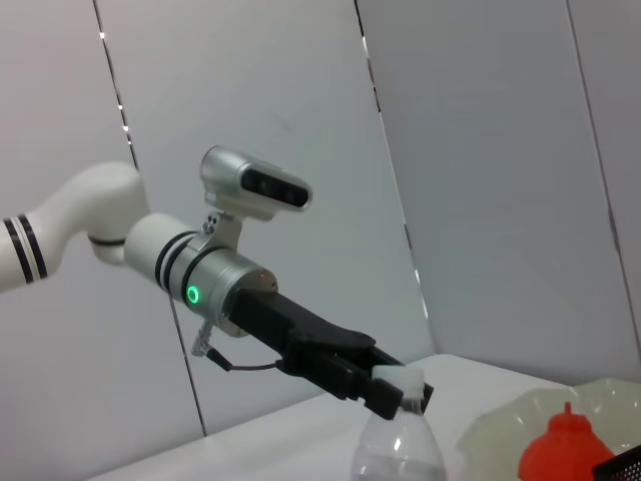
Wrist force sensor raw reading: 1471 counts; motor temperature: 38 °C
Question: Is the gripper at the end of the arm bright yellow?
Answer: No, it's black

Question: how far away is point <181, 215> from the camera in this shot
In centimeters, please.
Answer: Roughly 89.3 cm.

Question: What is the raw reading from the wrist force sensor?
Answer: 1471 counts

Question: Which would the camera see as farther away: point <529, 464> or point <530, 23>?
Answer: Probably point <530, 23>.

Question: What's the camera's distance to the bottle at <397, 457> (centimeters)?
Answer: 44.3 cm from the camera.

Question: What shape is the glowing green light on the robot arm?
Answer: A small ring

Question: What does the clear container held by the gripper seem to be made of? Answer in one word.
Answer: Plastic

Question: distance point <529, 464> and the bottle at <397, 457>
In centimeters, please.
Answer: Around 11.5 cm.

